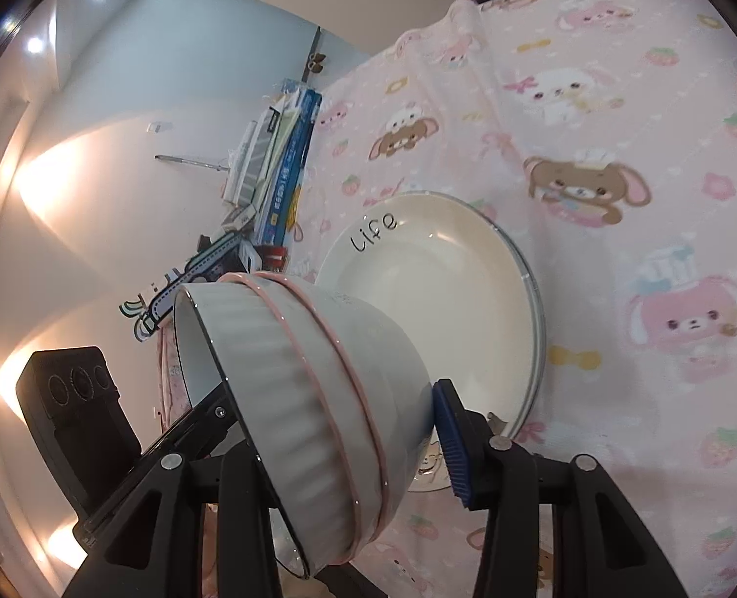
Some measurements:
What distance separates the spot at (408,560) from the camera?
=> The spot at (408,560) sits about 205mm away.
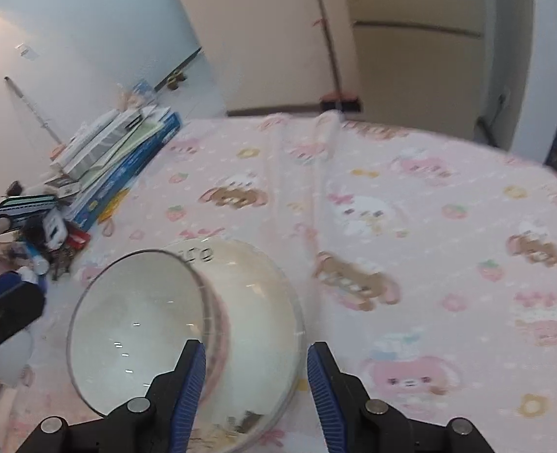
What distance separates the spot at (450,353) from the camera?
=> The spot at (450,353) sits about 213mm away.
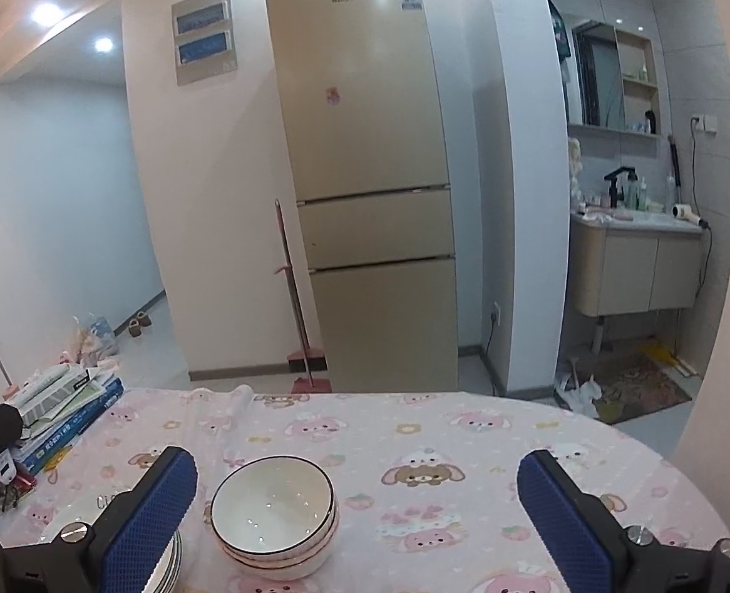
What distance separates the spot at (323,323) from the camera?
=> The spot at (323,323) sits about 1417mm away.
